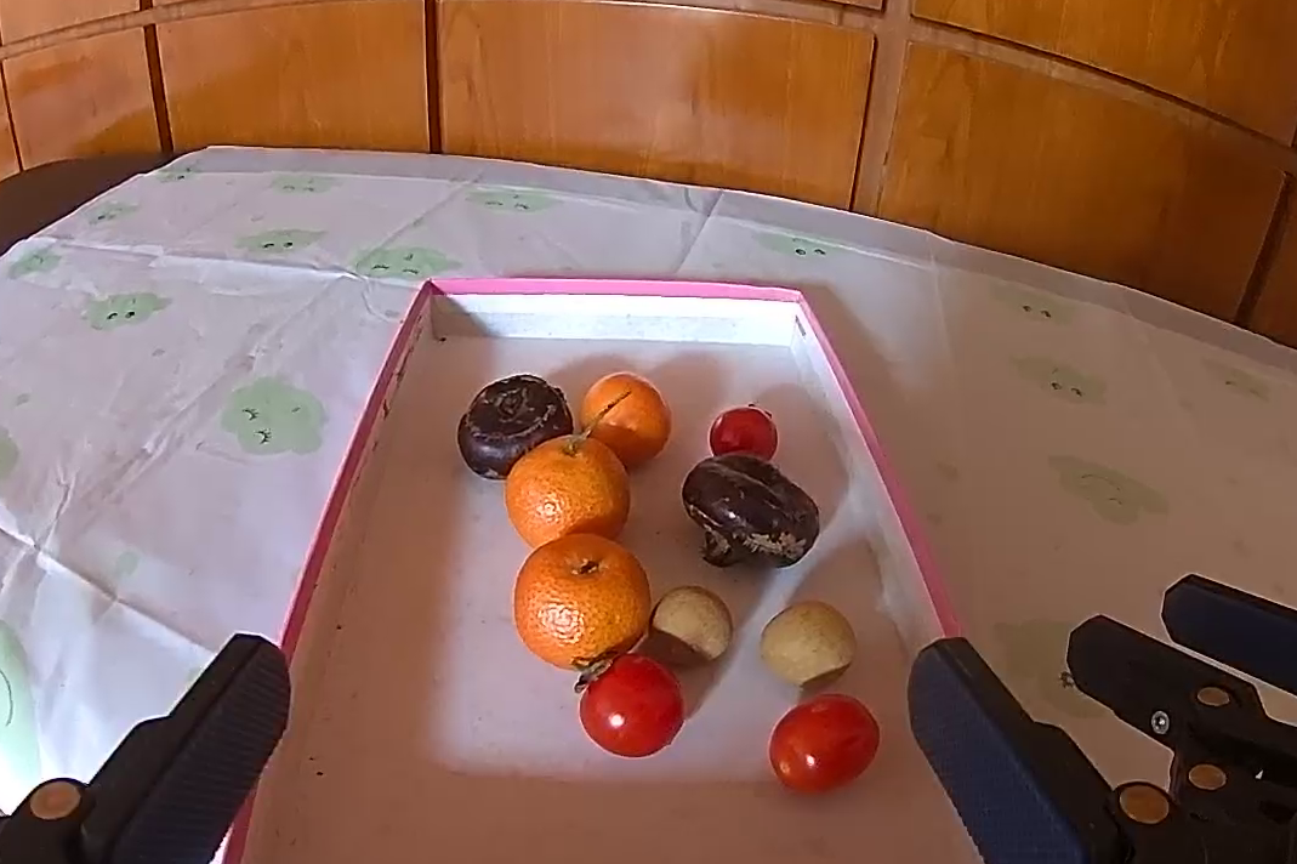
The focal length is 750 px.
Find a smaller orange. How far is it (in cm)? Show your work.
Location: (626, 409)
Opposite edges: (594, 384), (664, 446)
Span in the image = √((664 − 594)² + (446 − 384)²) = 94 px
Physical span ≈ 3.4 cm
Depth = focal length × physical span ÷ span in the image = 750 × 3.4 ÷ 94 = 27.1 cm
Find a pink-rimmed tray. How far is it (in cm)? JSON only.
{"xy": [437, 814], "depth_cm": 17.2}
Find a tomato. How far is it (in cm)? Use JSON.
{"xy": [829, 738], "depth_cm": 17.1}
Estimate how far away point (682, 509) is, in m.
0.270
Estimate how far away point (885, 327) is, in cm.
39.8
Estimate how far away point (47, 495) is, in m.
0.259
